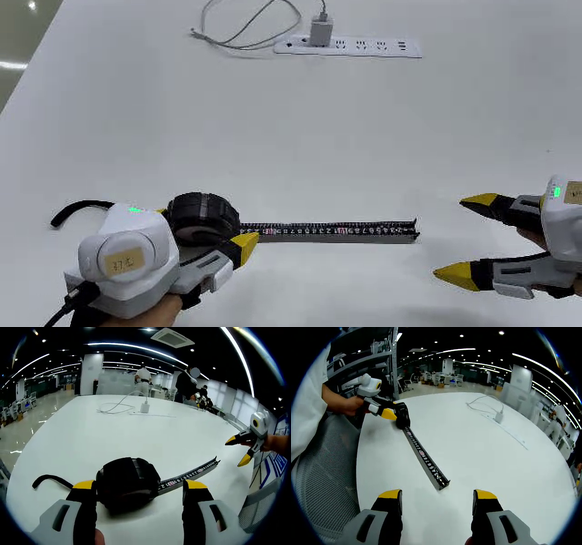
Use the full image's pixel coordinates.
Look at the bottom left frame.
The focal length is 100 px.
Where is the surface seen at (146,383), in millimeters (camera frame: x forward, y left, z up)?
(2388, -108, 1526)

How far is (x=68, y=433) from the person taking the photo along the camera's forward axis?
0.252 m

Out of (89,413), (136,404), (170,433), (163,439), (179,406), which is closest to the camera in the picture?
(163,439)

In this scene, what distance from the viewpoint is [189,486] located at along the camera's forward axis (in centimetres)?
8.4

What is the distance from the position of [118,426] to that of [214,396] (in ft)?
20.524

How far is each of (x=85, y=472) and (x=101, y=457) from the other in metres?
0.057

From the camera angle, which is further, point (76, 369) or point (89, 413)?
point (76, 369)

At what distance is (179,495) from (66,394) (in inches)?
212.57

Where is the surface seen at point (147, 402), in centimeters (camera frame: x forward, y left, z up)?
(48.1, -2.2, 18.1)

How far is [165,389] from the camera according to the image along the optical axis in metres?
4.666

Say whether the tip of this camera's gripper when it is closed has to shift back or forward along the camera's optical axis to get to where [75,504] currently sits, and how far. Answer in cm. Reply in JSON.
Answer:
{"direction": "back", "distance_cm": 6.5}

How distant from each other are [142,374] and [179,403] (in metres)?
1.814

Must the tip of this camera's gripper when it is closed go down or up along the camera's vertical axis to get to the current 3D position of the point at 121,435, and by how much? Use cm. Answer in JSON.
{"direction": "up", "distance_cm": 6.4}

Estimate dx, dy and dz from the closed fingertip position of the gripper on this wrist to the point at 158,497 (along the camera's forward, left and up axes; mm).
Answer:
(32, -25, -51)

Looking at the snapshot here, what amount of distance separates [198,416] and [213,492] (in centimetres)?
78.8

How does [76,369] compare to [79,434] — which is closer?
[79,434]

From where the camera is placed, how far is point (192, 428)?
46.9 centimetres

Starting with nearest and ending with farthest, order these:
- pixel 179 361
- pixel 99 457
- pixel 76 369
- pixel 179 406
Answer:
pixel 99 457 < pixel 179 406 < pixel 76 369 < pixel 179 361

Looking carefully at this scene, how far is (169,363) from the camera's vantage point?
13.088 ft

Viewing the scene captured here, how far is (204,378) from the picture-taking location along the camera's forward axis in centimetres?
441.8

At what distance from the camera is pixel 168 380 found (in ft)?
17.461

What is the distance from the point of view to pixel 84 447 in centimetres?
22.1

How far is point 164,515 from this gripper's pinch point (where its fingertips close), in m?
0.079

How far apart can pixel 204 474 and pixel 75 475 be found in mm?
303

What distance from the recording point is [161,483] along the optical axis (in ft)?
0.551

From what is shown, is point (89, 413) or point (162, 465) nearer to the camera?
point (162, 465)

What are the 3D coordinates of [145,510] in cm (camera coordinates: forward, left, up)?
(12.5, -0.4, -12.0)
